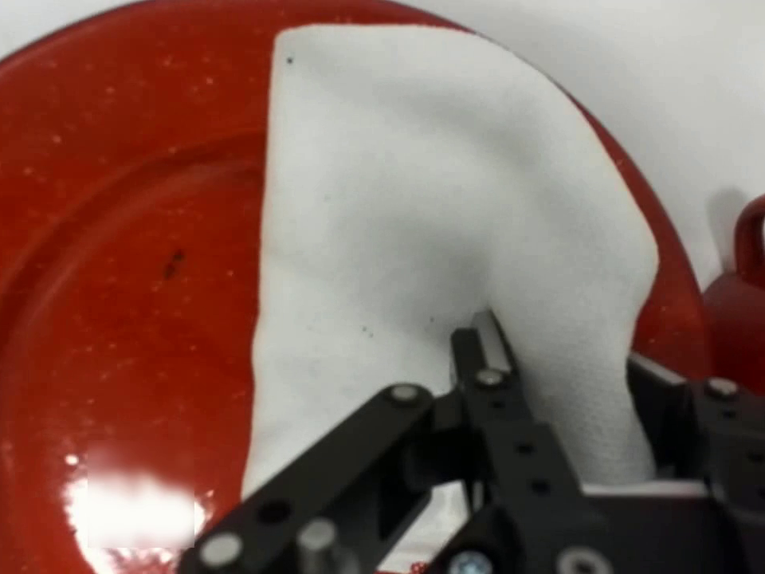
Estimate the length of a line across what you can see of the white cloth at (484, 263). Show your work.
True size: about 10.6 cm
Opposite edges: (261, 259), (655, 267)
Size in the image = sqrt((655 - 261)^2 + (267 - 259)^2) = 394 px
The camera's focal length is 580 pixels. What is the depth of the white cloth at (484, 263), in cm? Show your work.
Depth = focal length * true size / size in the image = 580 * 10.6 / 394 = 15.6 cm
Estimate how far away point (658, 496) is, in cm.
9.1
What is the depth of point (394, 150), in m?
0.156
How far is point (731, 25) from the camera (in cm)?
21.4
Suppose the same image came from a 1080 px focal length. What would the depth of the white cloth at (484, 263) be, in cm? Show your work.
Depth = focal length * true size / size in the image = 1080 * 10.6 / 394 = 29.1 cm
